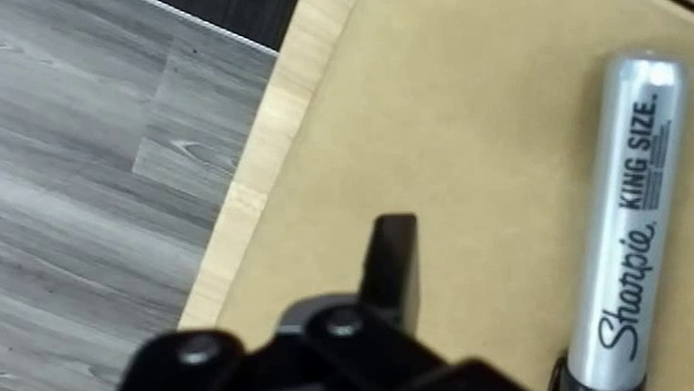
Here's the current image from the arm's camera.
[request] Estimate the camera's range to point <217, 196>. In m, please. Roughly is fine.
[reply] 1.29
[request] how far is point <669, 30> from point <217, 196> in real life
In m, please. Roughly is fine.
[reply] 1.13
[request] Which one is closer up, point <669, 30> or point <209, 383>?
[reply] point <209, 383>
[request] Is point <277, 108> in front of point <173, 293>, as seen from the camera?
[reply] Yes
